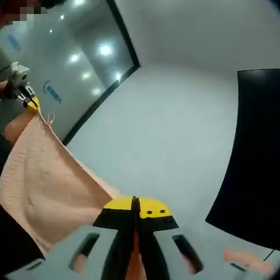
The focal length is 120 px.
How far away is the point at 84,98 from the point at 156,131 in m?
0.79

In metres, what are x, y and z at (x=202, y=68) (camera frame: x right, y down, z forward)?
(0.723, -0.818, 1.110)

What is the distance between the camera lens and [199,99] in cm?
95.9

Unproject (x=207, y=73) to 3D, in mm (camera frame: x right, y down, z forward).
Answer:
(770, -752, 1105)

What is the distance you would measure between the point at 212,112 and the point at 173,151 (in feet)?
1.56

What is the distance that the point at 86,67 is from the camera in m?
0.95

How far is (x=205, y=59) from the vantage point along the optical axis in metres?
0.99

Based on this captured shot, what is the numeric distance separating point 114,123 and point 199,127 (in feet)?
2.33

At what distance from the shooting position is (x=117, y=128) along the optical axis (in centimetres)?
103.5

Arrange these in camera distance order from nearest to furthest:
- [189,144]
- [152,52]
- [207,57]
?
[189,144] → [207,57] → [152,52]

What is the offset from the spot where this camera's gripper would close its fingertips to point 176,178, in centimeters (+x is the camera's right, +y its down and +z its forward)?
(22.0, 18.8, 59.7)

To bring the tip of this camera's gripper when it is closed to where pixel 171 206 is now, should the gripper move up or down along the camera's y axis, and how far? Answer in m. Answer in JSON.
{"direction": "down", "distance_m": 0.347}

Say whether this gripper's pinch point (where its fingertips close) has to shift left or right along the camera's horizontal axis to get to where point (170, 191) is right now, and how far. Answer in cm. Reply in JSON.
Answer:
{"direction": "right", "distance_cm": 18.0}

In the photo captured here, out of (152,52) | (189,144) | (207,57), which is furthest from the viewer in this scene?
(152,52)

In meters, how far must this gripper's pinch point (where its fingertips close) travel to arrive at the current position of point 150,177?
0.67

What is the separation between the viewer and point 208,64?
3.358 ft

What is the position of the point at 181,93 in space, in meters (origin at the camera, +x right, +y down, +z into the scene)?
(0.390, -0.437, 1.046)

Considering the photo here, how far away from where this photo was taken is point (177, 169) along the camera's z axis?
0.75 meters

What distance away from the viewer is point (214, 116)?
0.85 meters

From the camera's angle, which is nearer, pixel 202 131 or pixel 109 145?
pixel 202 131

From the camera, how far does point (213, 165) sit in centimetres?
69.0

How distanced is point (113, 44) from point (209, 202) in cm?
166.1

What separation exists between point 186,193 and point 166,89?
939 mm

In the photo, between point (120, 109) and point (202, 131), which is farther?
point (120, 109)

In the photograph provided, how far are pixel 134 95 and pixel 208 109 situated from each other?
2.349 feet

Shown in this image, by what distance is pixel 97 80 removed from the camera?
111.8 cm

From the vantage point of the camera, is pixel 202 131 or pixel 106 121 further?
pixel 106 121
